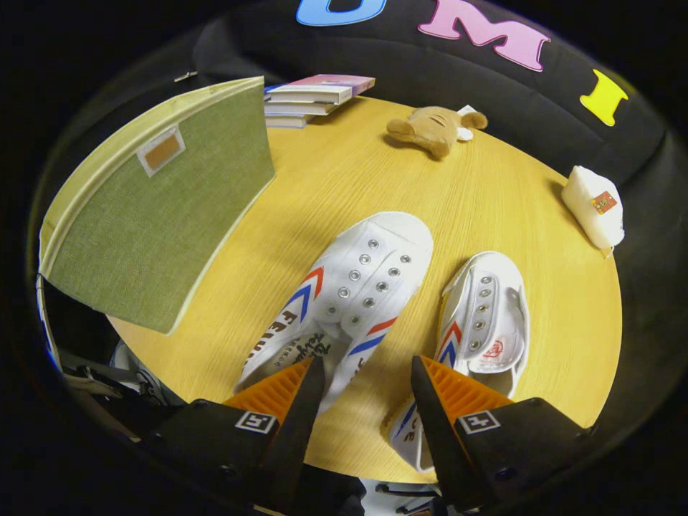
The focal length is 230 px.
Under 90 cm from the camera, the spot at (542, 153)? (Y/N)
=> Y
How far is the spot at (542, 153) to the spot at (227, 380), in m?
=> 0.923 m
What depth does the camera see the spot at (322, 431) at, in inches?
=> 6.1 in
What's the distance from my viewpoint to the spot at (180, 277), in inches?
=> 7.8 in
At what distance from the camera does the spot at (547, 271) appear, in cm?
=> 23.9 cm
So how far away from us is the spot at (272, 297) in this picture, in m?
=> 0.223 m
